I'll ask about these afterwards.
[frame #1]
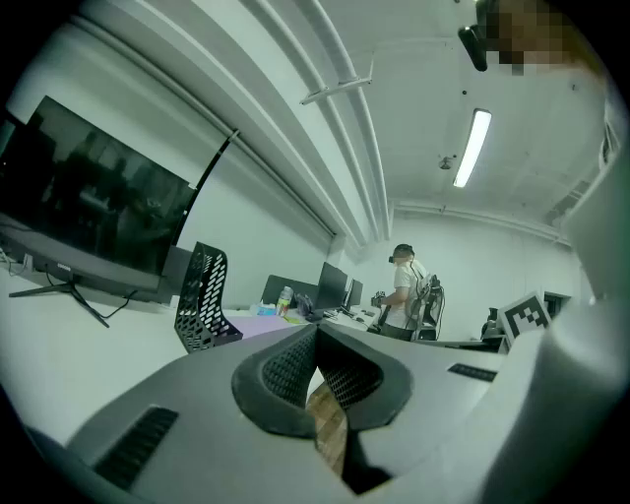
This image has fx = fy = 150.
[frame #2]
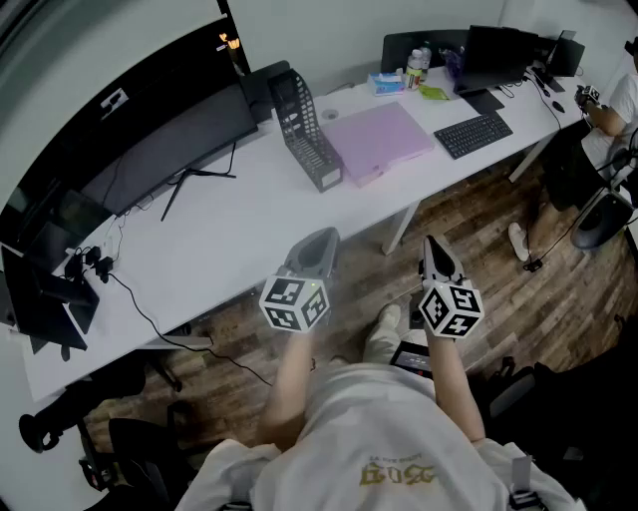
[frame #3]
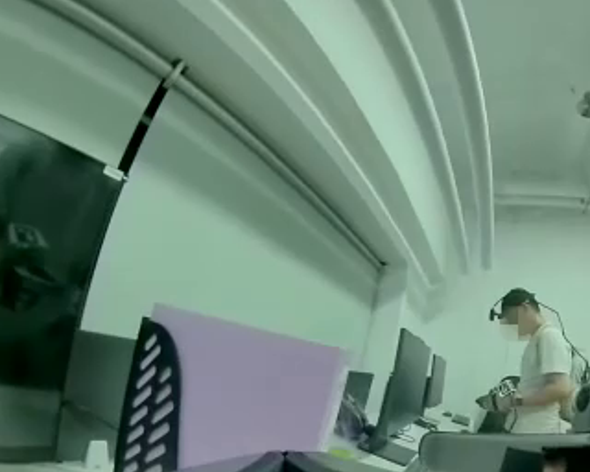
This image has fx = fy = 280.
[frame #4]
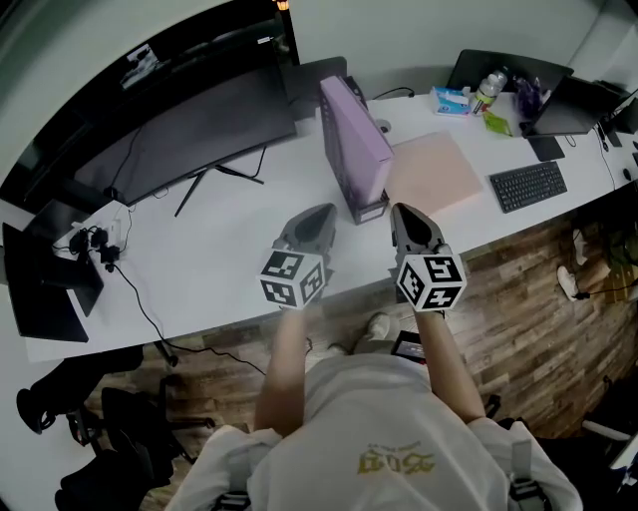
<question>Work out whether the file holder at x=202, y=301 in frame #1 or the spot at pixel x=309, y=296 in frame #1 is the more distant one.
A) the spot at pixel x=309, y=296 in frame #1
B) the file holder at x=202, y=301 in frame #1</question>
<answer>A</answer>
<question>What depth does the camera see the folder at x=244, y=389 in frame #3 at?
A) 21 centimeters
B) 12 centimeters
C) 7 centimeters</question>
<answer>A</answer>
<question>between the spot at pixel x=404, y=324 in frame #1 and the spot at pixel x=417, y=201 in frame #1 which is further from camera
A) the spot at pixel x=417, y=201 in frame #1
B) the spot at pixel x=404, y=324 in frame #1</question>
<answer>A</answer>
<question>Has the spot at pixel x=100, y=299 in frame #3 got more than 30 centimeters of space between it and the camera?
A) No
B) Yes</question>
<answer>B</answer>
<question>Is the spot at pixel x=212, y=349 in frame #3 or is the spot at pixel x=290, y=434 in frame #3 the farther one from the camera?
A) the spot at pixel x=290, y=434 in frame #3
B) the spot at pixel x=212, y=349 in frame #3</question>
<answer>B</answer>
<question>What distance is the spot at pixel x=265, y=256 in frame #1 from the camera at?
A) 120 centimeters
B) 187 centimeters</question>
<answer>A</answer>
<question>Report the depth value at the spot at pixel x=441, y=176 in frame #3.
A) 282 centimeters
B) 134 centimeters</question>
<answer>B</answer>
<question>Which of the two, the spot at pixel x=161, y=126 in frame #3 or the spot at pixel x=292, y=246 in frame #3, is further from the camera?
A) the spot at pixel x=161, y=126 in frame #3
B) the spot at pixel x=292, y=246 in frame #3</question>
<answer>B</answer>
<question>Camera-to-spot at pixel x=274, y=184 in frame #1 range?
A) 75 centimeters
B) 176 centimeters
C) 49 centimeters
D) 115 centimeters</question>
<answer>D</answer>
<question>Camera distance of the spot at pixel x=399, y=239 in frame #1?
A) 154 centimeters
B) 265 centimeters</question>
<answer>B</answer>
